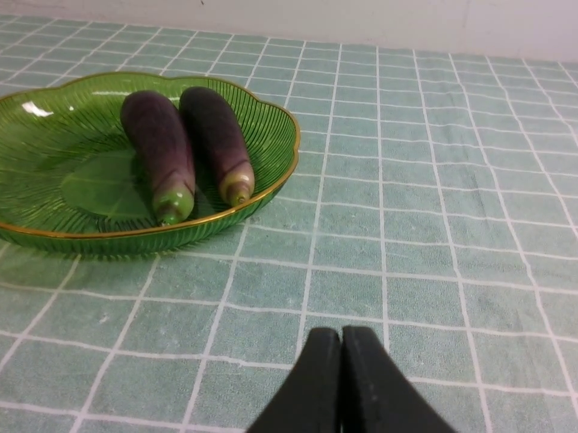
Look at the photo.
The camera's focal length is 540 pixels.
The depth of point 176,344 is 0.301 metres.
From where the picture was taken, point 516,325 is about 0.316 metres away.
Measured from the camera, point 200,405 is 0.270 metres away.
The camera sees point 557,89 at a depth of 0.642 metres.
From the lens, point 484,147 is about 0.510 metres away.
The distance between the lens and point 72,323 is 0.311 metres.
